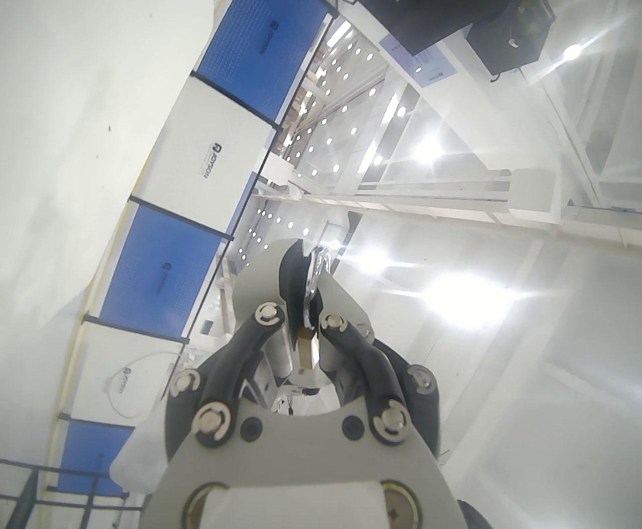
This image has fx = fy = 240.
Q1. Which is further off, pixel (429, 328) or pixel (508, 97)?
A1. pixel (429, 328)

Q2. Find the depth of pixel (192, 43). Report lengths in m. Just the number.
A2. 0.40

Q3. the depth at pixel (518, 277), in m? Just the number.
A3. 4.45

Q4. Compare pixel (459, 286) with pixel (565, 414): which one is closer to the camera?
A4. pixel (565, 414)

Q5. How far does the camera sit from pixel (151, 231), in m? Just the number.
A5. 2.65

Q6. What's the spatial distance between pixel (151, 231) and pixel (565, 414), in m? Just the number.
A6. 6.51

